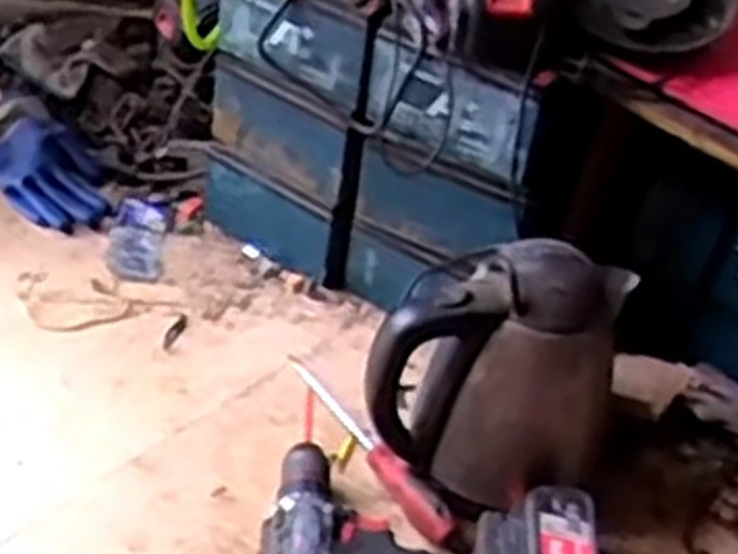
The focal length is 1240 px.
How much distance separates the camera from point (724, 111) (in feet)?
3.233

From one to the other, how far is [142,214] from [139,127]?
10.9cm

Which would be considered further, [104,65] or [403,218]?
[104,65]

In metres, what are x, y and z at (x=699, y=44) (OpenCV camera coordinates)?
(0.274, -0.192, 1.037)

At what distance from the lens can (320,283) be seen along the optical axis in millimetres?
1196

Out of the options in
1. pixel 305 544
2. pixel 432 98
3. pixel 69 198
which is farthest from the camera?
pixel 69 198

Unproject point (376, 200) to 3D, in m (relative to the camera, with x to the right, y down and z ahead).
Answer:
(0.006, -0.068, 1.103)

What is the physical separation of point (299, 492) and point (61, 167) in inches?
19.38

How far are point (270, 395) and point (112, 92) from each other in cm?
41.6

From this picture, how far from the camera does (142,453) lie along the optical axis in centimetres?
103.4

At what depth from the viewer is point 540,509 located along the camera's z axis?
94.8 centimetres

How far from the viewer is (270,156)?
116.9 centimetres

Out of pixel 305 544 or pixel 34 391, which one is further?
pixel 34 391

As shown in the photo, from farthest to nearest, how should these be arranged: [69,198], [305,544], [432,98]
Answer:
[69,198] > [432,98] > [305,544]

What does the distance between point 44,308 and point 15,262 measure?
0.235 feet

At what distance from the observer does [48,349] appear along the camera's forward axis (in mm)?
1100

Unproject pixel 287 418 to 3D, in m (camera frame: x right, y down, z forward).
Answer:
(-0.071, 0.122, 1.080)

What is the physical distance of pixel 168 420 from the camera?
1.066m

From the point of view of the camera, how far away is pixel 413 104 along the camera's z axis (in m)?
1.036

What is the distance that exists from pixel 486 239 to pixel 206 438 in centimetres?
29.4

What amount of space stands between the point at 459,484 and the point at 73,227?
48.2cm

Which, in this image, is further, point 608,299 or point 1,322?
point 1,322

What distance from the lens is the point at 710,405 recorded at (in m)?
1.093
